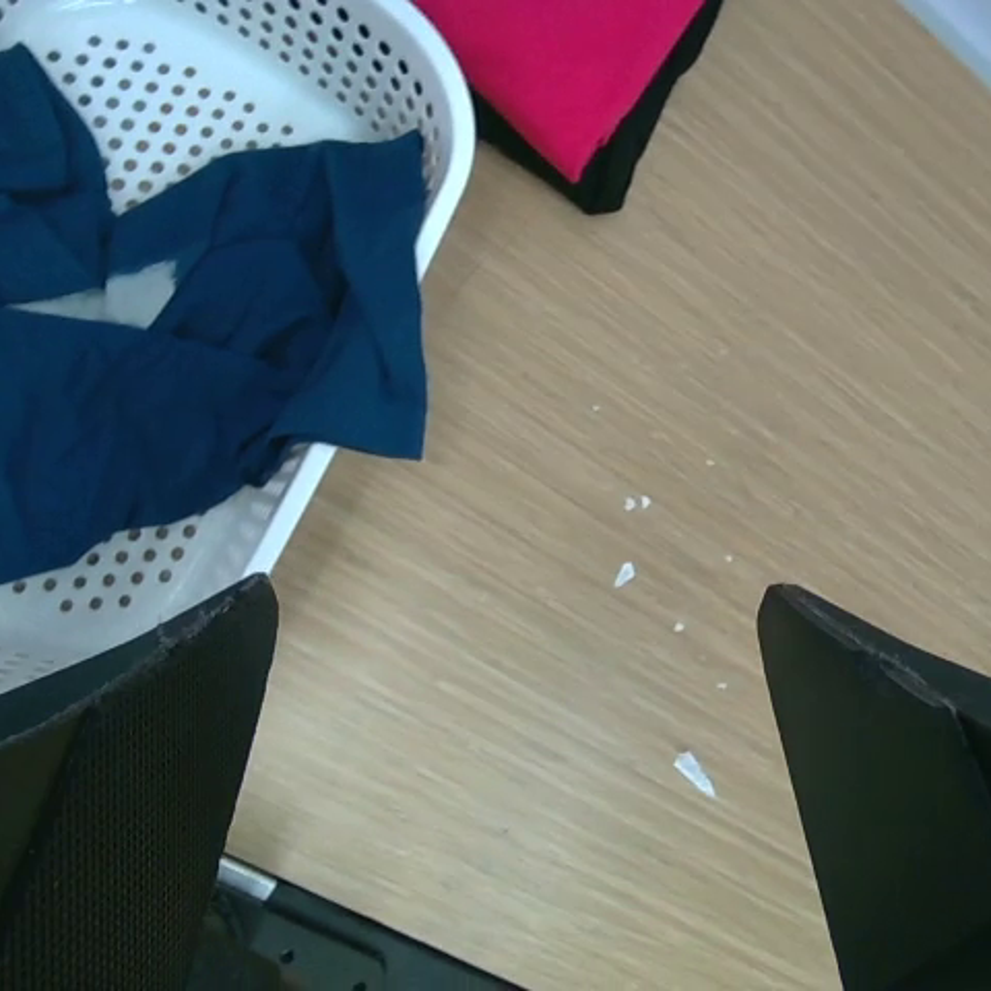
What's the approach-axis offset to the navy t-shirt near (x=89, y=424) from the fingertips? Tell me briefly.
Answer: About 174 millimeters, forward only.
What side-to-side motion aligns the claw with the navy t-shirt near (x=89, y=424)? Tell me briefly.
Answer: 196 millimeters left.
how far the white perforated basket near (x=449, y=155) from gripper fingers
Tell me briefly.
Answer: About 282 millimeters.
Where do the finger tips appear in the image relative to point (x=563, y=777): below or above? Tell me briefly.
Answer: The finger tips appear above point (x=563, y=777) in the image.
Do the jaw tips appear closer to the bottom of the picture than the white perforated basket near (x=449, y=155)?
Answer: Yes.
